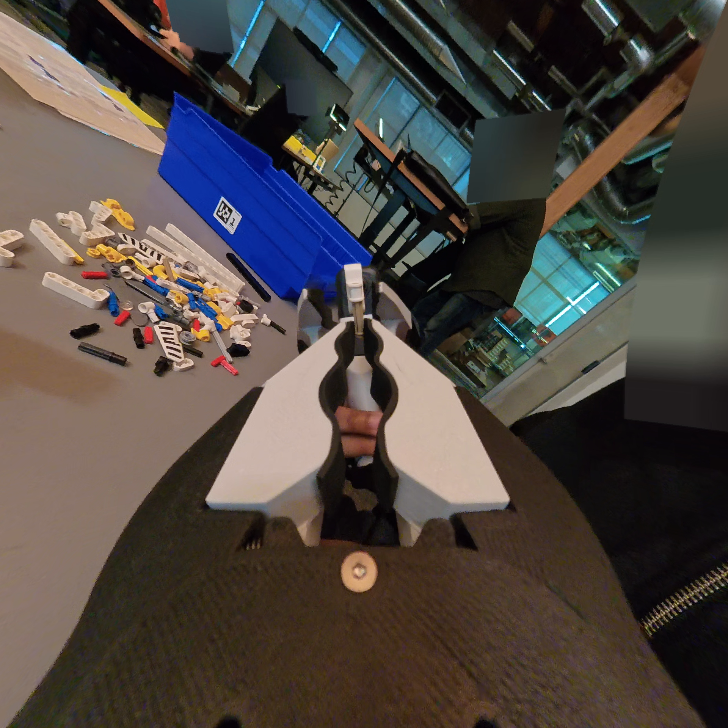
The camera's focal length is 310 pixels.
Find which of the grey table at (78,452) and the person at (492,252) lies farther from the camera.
The person
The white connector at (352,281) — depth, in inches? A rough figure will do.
5 inches
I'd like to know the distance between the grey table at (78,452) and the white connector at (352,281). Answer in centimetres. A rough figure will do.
16 centimetres
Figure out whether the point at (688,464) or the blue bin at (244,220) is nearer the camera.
The point at (688,464)
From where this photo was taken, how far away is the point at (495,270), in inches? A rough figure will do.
69 inches
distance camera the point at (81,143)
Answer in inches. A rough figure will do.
14 inches
